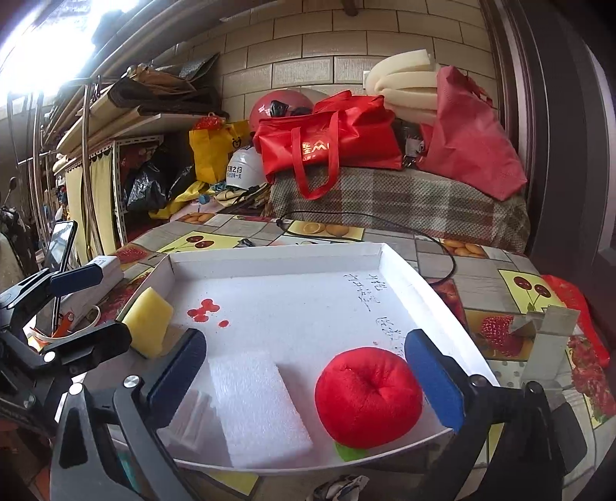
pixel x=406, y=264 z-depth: 26.0 cm.
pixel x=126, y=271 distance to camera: 33.8 cm.
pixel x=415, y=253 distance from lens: 39.4 cm.
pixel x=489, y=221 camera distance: 43.1 cm.
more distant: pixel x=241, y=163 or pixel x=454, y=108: Pixel x=241, y=163.
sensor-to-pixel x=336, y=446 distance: 12.1 cm.
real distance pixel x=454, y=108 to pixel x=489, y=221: 28.2 cm.
